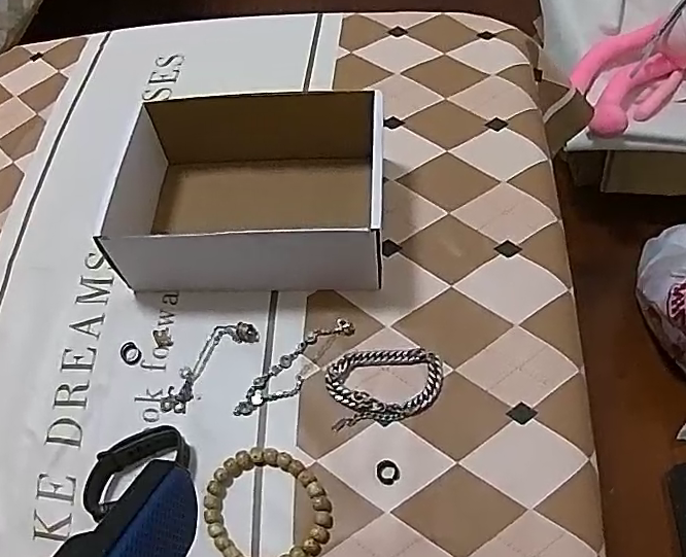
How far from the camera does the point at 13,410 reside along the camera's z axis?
39.7 centimetres

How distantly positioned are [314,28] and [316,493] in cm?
42.1

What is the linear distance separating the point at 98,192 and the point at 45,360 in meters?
0.146

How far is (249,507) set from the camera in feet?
1.169

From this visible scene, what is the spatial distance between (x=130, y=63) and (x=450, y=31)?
30.9 cm

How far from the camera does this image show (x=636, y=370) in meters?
0.819

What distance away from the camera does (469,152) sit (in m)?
0.478

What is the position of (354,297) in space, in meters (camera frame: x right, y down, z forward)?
(0.008, 0.012, 0.422)

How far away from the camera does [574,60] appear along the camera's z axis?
0.883m

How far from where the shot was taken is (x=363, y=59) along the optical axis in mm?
544

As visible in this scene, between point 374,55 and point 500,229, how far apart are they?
0.701ft

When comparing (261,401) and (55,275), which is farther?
(55,275)

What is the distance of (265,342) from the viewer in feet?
1.345

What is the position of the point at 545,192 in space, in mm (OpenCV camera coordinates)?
(149, -65, 453)

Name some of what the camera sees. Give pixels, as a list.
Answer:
- black smartwatch (133,455)

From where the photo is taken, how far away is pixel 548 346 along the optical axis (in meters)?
0.391

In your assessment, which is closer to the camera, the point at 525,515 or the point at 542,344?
the point at 525,515

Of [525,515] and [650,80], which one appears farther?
[650,80]
